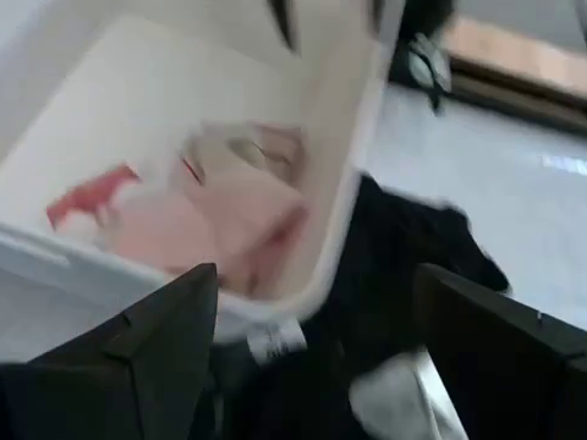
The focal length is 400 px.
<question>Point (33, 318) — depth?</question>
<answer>Roughly 316 millimeters</answer>
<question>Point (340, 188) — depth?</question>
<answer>Roughly 183 millimeters</answer>
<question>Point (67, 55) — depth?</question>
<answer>Roughly 402 millimeters</answer>
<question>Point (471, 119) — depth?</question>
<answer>Roughly 536 millimeters</answer>
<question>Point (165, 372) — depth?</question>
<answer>Roughly 69 millimeters</answer>
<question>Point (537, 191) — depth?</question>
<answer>Roughly 508 millimeters</answer>
